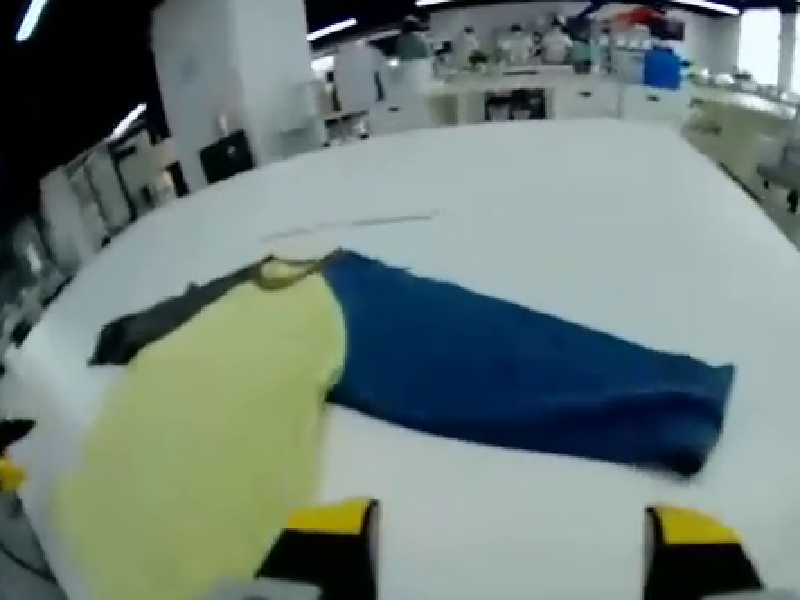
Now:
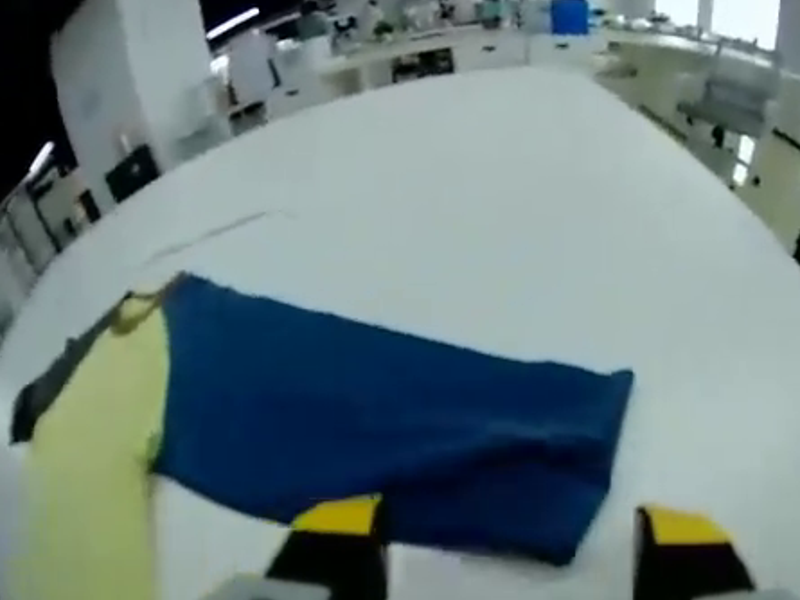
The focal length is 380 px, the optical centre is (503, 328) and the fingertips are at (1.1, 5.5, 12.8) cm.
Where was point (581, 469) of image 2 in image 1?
[698, 419]
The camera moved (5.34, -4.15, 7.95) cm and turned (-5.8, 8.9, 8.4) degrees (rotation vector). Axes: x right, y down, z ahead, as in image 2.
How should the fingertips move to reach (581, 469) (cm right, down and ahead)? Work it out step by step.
Same point in image 1: (698, 419)
Lens distortion: large, but it mostly cancels out here
Corrected for the turn = (698, 419) rotated by (5.8, -8.9, -8.4) degrees = (634, 352)
Disparity in y = 352 - 469 = -117 px
Pixels from centre = 352 - 328 = 24 px
Depth = (focal length * move down - pixels from centre * move ahead) / disparity = (380 * (-4.15) - 24 * 7.95) / (-117) = (-1577 - 190.8) / (-117) = -1767.8 / (-117) = 15.1 cm
Right of the camera ~ 3.3 cm
Down from the camera ~ 6.0 cm
Offset = (right, down, depth) - fingertips = (3.3, 6.0, 15.1) - (1.1, 5.5, 12.8) = (2.2, 0.5, 2.3) cm
Would the fingertips close on that exact spot? no
